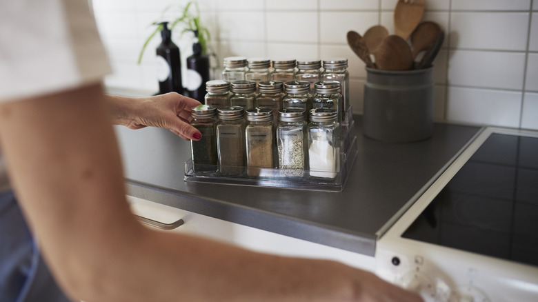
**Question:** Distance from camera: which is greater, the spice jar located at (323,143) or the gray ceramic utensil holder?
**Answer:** The gray ceramic utensil holder lies farther out.

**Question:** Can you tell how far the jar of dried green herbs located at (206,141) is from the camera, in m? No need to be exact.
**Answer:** It's 1.3 m away.

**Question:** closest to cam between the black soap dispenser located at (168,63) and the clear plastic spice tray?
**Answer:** The clear plastic spice tray.

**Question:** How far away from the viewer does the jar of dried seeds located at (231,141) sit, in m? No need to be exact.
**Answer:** Looks like 1.3 m.

